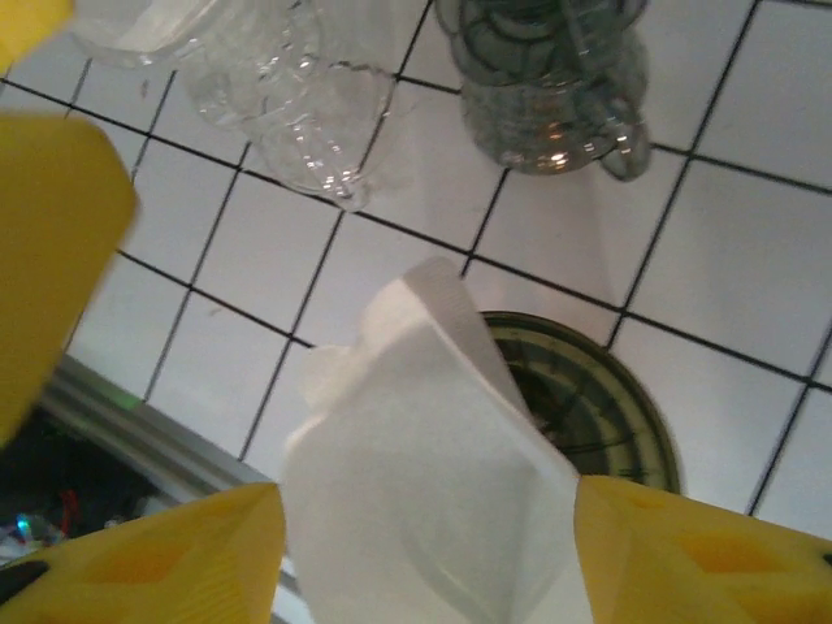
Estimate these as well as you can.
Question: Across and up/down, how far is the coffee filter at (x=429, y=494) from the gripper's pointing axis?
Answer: right 0.1 inches, then down 2.2 inches

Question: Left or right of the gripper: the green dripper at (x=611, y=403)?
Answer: right

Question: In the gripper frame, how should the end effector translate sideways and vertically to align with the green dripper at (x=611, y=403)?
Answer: right 2.3 inches, then down 0.8 inches

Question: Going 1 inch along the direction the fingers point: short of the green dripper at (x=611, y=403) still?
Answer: yes

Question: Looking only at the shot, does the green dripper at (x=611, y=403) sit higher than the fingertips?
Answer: yes

